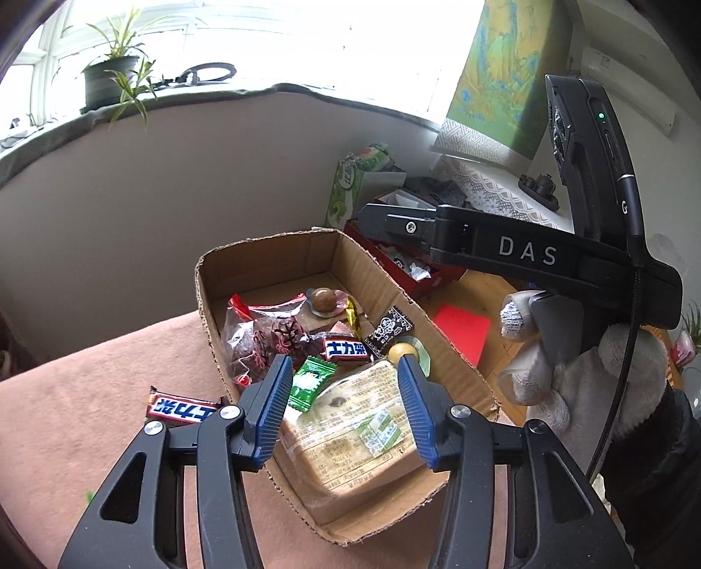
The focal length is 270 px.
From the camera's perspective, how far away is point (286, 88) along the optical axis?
502 mm

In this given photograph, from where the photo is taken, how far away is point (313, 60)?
41.84 inches

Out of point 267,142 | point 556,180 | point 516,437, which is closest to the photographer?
point 516,437

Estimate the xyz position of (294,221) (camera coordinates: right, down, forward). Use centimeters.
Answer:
(-16.1, -21.9, 81.4)

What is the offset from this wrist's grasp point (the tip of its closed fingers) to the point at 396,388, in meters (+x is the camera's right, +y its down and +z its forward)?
(0.041, 0.042, 0.072)

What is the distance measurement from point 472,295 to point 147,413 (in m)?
0.884

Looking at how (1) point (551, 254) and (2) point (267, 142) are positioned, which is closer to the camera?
(1) point (551, 254)

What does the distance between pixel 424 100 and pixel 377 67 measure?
50.2 cm

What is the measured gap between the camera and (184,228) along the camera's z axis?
1.906 ft

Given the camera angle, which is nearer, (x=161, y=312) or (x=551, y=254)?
(x=551, y=254)

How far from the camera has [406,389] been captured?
0.340 ft

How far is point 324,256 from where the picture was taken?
0.318 meters

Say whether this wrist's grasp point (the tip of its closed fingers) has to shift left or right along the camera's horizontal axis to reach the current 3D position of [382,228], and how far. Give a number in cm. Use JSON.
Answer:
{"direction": "right", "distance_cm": 1.9}

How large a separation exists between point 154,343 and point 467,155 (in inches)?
51.75

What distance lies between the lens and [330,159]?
732mm

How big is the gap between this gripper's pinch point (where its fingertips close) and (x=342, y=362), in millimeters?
89

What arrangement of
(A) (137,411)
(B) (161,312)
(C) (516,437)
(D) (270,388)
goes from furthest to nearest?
(B) (161,312)
(A) (137,411)
(D) (270,388)
(C) (516,437)

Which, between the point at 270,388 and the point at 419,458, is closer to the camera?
the point at 270,388

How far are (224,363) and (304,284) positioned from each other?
0.516ft

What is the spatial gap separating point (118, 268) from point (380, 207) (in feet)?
2.297

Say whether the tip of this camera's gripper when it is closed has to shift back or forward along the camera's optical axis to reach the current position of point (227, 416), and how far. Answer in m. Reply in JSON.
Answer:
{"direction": "back", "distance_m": 0.057}

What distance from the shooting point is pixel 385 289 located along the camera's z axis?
0.884 feet

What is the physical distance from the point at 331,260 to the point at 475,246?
251 mm

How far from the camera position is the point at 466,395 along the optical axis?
210mm

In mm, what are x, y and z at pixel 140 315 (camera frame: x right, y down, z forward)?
(-609, 71, 632)

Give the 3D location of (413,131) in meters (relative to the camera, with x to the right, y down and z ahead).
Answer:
(0.246, -0.576, 0.831)

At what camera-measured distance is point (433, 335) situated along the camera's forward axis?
23.1cm
